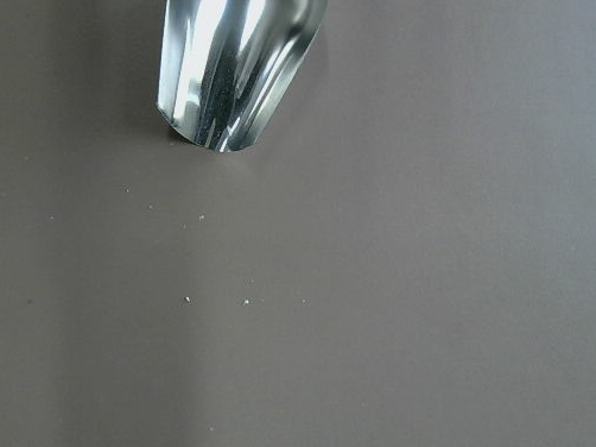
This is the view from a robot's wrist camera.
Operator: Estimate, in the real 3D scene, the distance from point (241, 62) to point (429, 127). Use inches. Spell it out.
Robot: five inches
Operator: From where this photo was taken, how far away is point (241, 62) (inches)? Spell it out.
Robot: fourteen inches
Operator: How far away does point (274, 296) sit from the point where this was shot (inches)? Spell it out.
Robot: fourteen inches
